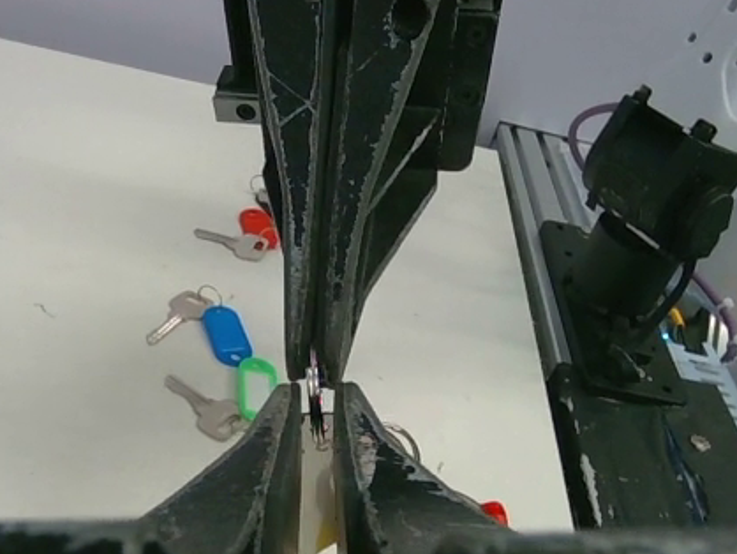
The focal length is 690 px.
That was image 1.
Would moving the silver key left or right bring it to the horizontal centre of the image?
Right
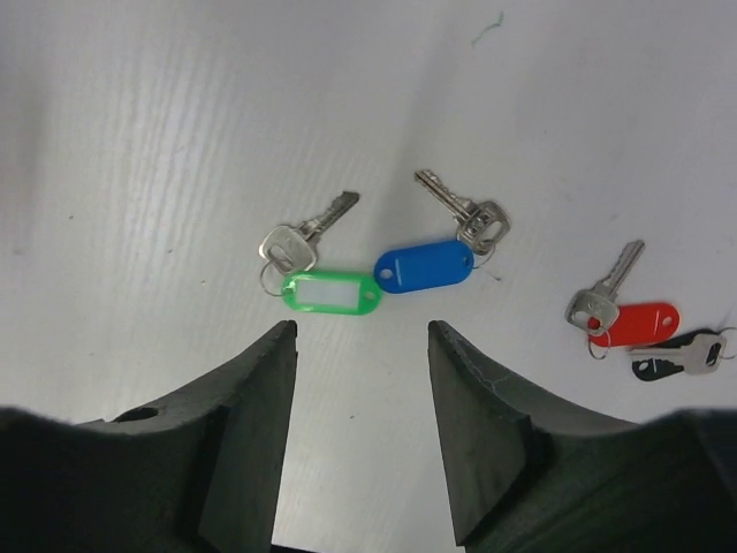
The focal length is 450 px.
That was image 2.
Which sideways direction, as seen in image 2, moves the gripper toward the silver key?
Right
